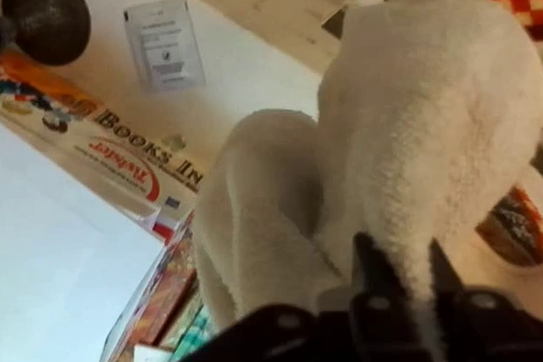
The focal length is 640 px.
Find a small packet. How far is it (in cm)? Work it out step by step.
Location: (163, 43)
Endpoints: (153, 2), (174, 90)
Size in pixels = √((174 - 153)² + (90 - 2)²) = 90 px
Real size ≈ 8.1 cm
Distance from the camera = focal length · real size / size in pixels = 640 · 8.1 / 90 = 57.6 cm
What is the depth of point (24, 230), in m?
0.573
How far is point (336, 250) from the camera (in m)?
0.160
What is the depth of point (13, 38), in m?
0.561
